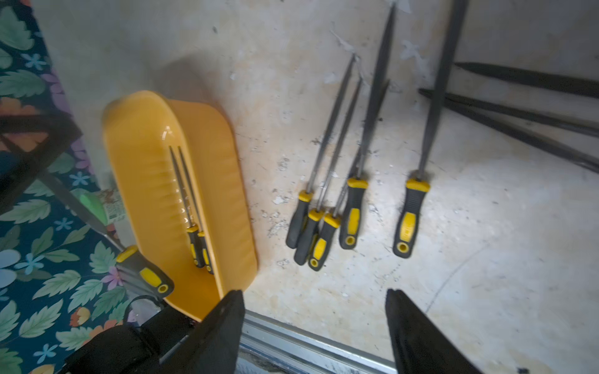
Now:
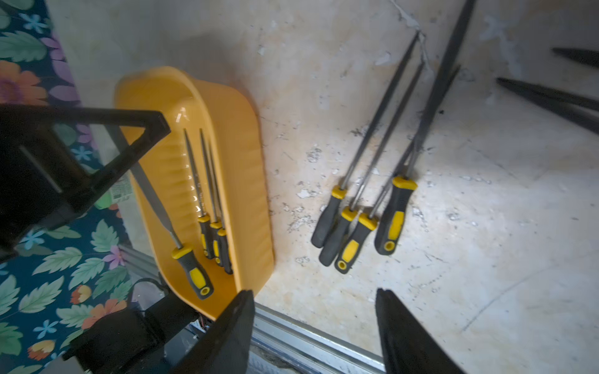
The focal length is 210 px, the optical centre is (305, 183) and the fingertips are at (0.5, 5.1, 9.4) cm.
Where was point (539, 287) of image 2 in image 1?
[479, 267]
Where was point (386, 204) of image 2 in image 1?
[345, 203]
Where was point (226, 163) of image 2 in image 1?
[201, 174]
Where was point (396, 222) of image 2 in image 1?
[353, 218]
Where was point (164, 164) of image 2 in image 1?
[152, 179]
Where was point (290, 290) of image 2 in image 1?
[275, 293]
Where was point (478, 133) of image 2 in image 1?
[410, 135]
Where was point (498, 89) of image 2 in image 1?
[421, 98]
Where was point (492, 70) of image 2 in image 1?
[413, 82]
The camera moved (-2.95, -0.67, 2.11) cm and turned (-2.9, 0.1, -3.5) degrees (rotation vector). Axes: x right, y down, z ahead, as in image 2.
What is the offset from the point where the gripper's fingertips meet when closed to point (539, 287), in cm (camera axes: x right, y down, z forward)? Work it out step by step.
Same point in image 1: (479, 267)
Lens distortion: small
With the camera's turn undone = (479, 267) rotated by (2.9, -0.1, 3.5) degrees = (470, 265)
Disparity in x = 470 - 539 = -69 px
Pixels from centre = 470 - 305 = 165 px
Depth = (focal length * move right - pixels from centre * move ahead) / disparity = (210 * (-2.95) - 165 * 2.11) / (-69) = (-619.5 - 348.15) / (-69) = -967.65 / (-69) = 14.0 cm
Right of the camera: about 15.7 cm
Down from the camera: about 6.5 cm
From the fingertips = (right, down, depth) - fingertips = (15.7, 6.5, 14.0) - (0.5, 5.1, 9.4) = (15.2, 1.4, 4.6) cm
Would the fingertips close on that exact spot? no
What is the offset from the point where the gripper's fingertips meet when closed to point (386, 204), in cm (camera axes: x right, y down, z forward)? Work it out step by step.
Same point in image 1: (345, 203)
Lens distortion: small
With the camera's turn undone = (345, 203) rotated by (2.9, -0.1, 3.5) degrees = (344, 195)
Disparity in x = 344 - 386 = -42 px
Pixels from centre = 344 - 305 = 39 px
Depth = (focal length * move right - pixels from centre * move ahead) / disparity = (210 * (-2.95) - 39 * 2.11) / (-42) = (-619.5 - 82.29) / (-42) = -701.79 / (-42) = 16.7 cm
Right of the camera: about 6.5 cm
Down from the camera: about 1.5 cm
From the fingertips = (right, down, depth) - fingertips = (6.5, 1.5, 16.7) - (0.5, 5.1, 9.4) = (6.0, -3.6, 7.3) cm
Would the fingertips close on that exact spot? no
